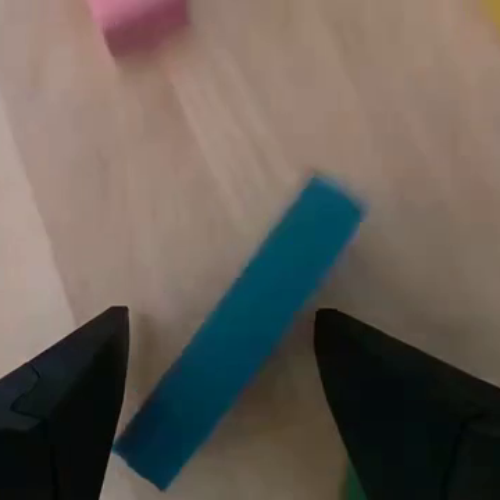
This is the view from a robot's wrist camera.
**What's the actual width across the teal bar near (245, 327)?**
1.5 cm wide.

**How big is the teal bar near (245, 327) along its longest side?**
7.4 cm, roughly.

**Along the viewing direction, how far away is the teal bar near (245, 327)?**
Depth: 9.4 cm.

